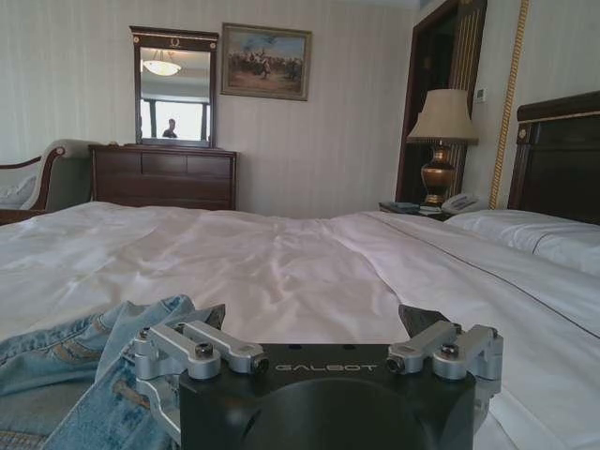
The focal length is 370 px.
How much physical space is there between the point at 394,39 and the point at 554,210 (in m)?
2.44

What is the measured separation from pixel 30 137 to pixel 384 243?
141.42 inches

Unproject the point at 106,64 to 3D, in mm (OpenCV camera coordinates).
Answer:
(-1680, -1449, 3216)

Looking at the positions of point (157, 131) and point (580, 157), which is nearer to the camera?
point (580, 157)

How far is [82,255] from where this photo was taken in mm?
839

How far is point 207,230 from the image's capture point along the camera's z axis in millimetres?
1236

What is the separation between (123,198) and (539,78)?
2936 millimetres

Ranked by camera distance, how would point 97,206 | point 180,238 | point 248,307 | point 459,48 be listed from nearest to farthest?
point 248,307 → point 180,238 → point 97,206 → point 459,48

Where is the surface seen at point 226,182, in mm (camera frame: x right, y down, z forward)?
(-581, -378, 3060)

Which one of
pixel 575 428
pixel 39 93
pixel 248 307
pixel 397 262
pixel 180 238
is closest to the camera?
pixel 575 428

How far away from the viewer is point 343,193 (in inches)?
143.83

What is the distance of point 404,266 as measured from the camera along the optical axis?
794mm

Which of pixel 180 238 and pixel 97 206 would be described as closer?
pixel 180 238

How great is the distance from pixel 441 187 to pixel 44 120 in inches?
133.29

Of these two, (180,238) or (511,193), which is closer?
(180,238)

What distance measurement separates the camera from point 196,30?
323.6 centimetres

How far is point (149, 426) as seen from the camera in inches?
10.69

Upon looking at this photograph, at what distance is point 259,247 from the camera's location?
1.10 meters

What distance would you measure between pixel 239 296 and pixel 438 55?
11.201 feet

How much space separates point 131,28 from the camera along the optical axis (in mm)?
3130

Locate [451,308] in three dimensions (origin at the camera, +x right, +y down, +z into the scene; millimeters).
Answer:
(249, 130, 585)

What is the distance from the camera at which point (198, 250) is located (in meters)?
0.98

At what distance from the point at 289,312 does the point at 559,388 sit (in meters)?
0.38
